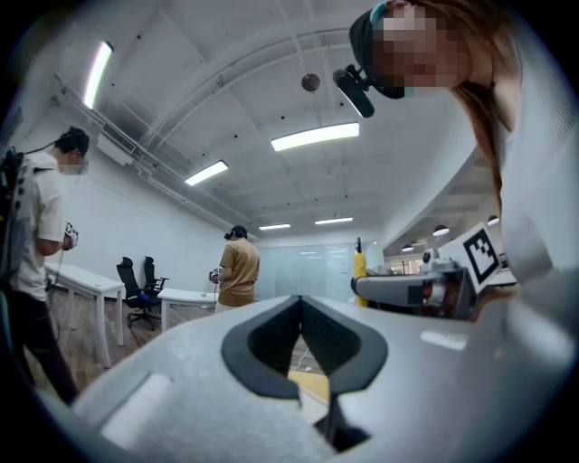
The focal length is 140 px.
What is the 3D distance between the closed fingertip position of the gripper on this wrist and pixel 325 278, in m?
4.564

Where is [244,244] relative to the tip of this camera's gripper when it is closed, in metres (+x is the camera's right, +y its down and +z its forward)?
(-0.478, 0.090, 1.166)

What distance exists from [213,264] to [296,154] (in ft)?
12.206

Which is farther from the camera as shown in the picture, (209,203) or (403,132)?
(209,203)

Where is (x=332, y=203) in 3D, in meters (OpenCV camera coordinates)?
(1.262, -0.838, 4.249)

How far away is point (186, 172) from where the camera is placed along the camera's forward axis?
9.269ft

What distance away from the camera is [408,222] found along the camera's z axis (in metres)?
2.376

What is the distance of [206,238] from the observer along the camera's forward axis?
3557 mm

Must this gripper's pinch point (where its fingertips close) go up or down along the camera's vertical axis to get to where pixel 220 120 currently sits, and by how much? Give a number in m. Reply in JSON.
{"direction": "up", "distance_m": 1.963}

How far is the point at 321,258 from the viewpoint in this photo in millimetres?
4526

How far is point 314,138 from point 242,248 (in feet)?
5.015

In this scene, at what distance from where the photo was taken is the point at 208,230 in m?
3.638

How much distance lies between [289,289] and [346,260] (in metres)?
2.138

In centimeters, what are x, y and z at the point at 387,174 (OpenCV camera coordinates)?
(245.9, -143.5, 300.2)

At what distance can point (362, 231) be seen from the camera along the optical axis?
454.9 centimetres

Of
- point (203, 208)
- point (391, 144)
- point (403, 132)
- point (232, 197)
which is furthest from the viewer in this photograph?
point (232, 197)

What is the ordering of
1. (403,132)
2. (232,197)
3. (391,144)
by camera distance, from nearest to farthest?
(403,132)
(391,144)
(232,197)

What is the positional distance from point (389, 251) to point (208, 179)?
7.381m

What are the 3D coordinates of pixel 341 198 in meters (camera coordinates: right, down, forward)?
(1.565, -1.021, 4.226)

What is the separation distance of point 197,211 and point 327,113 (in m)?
3.737

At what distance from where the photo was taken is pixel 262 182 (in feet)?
11.626

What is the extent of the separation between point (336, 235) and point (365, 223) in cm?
117.0

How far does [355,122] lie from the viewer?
1253 millimetres

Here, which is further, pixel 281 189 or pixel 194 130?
pixel 281 189

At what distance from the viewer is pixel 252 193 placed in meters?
3.955

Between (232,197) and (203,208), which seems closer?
(203,208)

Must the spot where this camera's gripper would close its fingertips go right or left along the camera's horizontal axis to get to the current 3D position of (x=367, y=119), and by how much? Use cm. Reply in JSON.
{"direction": "right", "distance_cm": 127.0}
